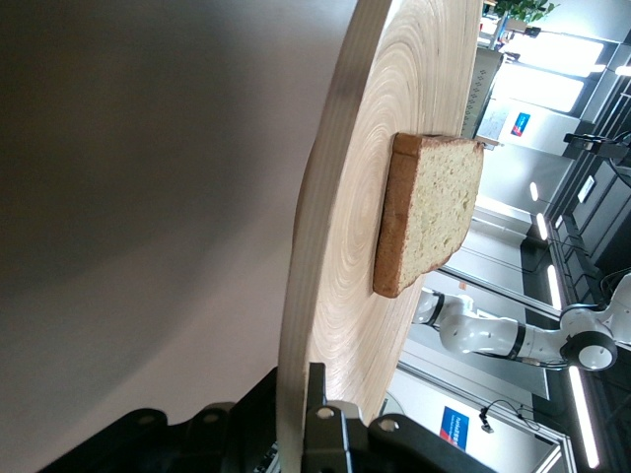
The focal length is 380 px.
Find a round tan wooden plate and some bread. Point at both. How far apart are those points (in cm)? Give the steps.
Round tan wooden plate: pixel (401, 78), depth ≈ 20.1 cm
Bread: pixel (435, 174), depth ≈ 23.5 cm
Difference across the image ≈ 5.3 cm
Depth difference = 23.5 - 20.1 = 3.4 cm
Straight-line distance = sqrt(difference across the image^2 + depth difference^2) = sqrt(5.3^2 + 3.4^2) = 6.3 cm
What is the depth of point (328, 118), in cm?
12.4
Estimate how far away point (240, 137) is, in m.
0.331
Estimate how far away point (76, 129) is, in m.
0.190
